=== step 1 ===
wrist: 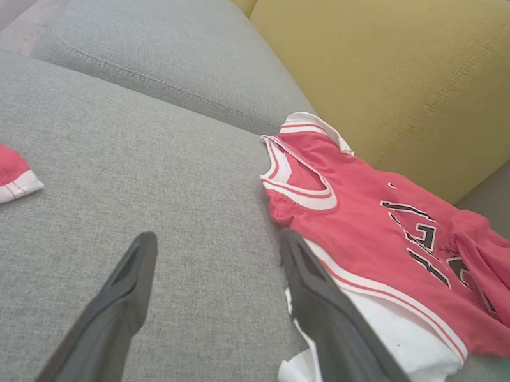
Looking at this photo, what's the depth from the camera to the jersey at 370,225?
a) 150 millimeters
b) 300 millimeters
b
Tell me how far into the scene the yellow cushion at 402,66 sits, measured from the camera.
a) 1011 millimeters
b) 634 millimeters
b
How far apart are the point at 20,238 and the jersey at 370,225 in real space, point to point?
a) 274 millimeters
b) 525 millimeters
a
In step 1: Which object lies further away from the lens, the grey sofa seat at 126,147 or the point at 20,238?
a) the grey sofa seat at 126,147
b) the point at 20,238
a
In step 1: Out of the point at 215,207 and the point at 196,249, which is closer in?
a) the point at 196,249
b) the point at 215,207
a
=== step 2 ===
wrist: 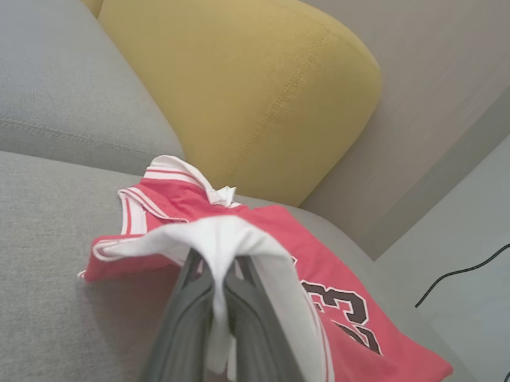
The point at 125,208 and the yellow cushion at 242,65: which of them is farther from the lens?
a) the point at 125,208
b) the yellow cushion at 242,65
b
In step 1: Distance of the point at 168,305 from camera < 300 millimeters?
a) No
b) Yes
b
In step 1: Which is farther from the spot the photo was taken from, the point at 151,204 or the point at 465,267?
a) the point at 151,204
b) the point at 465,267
b
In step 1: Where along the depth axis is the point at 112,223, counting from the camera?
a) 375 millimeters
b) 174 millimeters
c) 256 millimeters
b
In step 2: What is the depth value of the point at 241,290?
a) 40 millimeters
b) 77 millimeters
b
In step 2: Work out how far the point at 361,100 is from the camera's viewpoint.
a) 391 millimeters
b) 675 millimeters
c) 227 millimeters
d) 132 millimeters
b
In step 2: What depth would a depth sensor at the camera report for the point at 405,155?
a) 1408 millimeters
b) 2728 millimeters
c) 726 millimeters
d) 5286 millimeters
c
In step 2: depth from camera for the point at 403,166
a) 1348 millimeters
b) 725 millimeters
b
